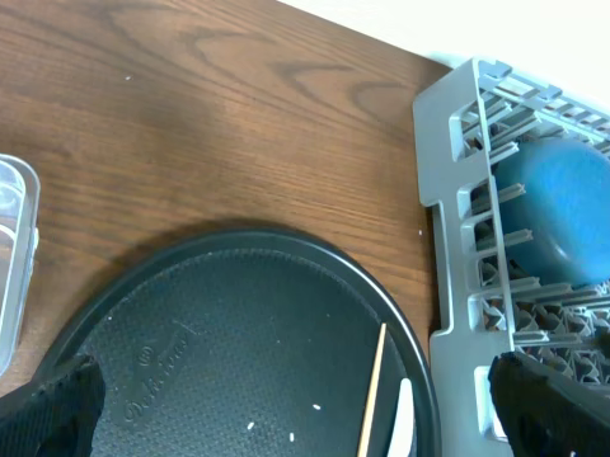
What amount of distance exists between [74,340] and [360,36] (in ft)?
1.601

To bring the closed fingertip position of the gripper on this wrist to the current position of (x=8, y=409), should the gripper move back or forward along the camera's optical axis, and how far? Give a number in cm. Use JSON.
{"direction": "back", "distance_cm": 2.9}

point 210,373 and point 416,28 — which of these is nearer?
point 210,373

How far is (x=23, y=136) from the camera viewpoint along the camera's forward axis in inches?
13.12

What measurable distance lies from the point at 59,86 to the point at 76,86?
0.046 ft

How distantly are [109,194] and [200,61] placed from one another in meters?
0.176

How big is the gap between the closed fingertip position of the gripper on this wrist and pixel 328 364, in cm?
31.3

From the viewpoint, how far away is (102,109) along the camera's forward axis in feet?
1.210

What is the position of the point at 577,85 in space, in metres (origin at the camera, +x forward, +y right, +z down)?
(0.656, 0.433, -0.227)

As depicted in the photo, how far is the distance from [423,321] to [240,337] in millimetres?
213

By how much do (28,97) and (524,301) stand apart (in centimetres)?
56.0

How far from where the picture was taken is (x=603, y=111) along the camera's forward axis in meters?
0.585

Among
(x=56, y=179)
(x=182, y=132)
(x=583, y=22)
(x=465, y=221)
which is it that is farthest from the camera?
(x=583, y=22)

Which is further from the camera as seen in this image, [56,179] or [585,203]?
[585,203]

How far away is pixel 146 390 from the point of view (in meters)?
0.319

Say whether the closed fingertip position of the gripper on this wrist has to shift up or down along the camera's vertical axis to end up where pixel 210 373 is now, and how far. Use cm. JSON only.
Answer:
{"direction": "down", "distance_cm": 8.8}

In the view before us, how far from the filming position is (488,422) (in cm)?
38.4

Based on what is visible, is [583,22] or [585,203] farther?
[583,22]

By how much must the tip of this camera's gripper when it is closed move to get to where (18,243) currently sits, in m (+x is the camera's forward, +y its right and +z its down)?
(0.136, -0.161, -0.025)

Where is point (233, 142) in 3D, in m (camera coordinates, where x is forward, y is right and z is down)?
(0.420, -0.073, -0.087)

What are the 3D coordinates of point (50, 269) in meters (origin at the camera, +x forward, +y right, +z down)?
(0.315, -0.198, 0.032)

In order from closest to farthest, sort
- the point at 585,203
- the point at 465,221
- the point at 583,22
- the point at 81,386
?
1. the point at 81,386
2. the point at 465,221
3. the point at 585,203
4. the point at 583,22

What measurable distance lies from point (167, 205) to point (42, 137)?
114 mm

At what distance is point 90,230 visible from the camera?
0.336 metres

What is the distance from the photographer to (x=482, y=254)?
42.0 centimetres

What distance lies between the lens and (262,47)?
47.1 centimetres

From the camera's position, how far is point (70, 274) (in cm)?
32.0
